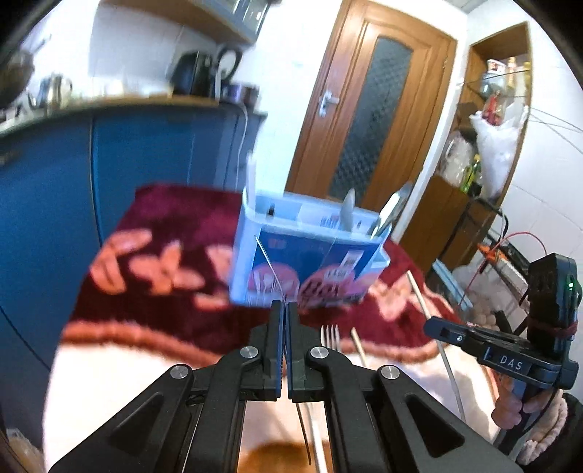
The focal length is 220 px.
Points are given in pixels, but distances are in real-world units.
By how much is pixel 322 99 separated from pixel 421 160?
77.7cm

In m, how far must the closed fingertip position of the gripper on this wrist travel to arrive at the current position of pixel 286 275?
0.09

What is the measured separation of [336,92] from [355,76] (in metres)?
0.18

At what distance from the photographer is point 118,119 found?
1.248 ft

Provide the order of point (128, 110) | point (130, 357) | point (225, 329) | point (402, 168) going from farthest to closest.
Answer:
point (402, 168)
point (128, 110)
point (225, 329)
point (130, 357)

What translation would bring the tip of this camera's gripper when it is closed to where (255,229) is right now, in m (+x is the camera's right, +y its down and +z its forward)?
(-0.026, -0.051, 0.057)

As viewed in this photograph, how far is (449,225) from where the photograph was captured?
0.90 m

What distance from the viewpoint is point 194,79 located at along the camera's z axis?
2.591 ft

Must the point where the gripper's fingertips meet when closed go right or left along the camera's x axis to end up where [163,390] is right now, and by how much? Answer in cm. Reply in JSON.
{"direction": "left", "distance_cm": 3.9}

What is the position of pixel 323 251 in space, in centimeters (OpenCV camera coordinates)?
(3.4, 0.2, 20.6)

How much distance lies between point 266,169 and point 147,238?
1386 millimetres

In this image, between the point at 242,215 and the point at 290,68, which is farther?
the point at 290,68

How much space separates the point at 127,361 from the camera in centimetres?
14.3

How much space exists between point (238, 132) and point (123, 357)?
4.088ft

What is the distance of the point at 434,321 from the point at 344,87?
1485 millimetres

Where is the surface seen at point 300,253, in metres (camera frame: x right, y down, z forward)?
(0.013, 0.004, 0.204)

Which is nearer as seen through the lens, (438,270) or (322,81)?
(438,270)

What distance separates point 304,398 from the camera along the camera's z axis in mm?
66

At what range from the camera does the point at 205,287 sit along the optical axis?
262mm

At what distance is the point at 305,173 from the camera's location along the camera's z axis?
148.8cm

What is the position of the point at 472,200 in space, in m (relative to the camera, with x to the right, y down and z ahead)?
(0.570, -0.150, 0.504)

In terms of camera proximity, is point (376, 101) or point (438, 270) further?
point (376, 101)

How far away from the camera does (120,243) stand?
256 millimetres

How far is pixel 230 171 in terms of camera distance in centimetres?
127.7

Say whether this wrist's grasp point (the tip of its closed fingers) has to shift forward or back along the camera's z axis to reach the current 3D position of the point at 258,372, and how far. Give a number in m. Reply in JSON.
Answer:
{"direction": "back", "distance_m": 0.058}

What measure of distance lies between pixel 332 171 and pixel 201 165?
34.94 inches

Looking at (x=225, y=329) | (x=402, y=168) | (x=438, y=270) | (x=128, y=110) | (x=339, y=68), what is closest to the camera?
(x=225, y=329)
